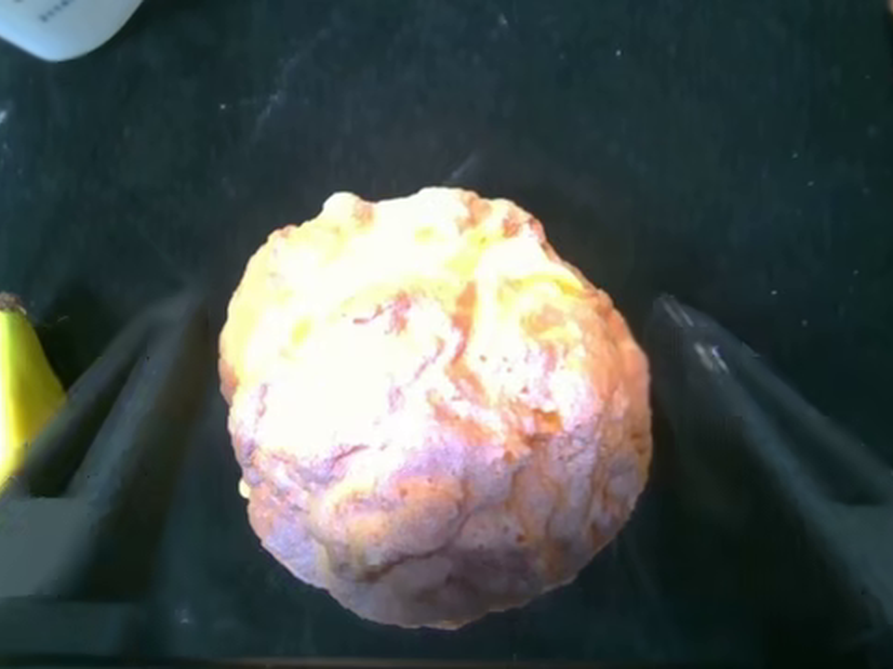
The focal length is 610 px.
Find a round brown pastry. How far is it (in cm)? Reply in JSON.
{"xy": [436, 374], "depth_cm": 8.3}
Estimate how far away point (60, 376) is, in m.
0.138
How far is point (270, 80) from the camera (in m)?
0.125
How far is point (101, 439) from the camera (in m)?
0.087
